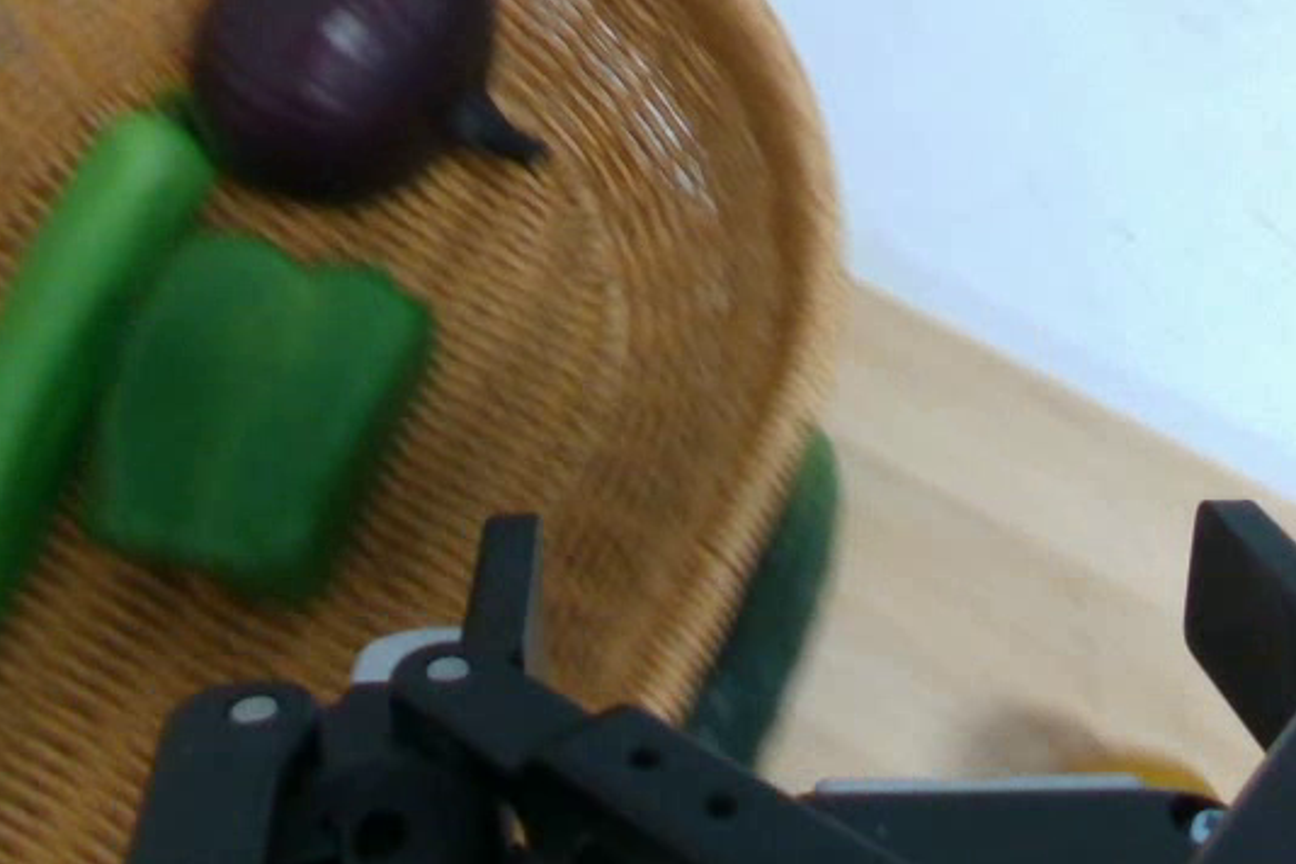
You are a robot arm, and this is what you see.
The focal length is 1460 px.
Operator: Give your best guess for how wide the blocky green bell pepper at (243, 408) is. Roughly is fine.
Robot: ~58 mm
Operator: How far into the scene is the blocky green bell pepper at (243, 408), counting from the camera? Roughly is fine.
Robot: ~313 mm
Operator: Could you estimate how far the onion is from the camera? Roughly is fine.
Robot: ~334 mm
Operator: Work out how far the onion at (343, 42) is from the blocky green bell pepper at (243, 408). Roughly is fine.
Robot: ~87 mm
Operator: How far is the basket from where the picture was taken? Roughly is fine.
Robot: ~391 mm
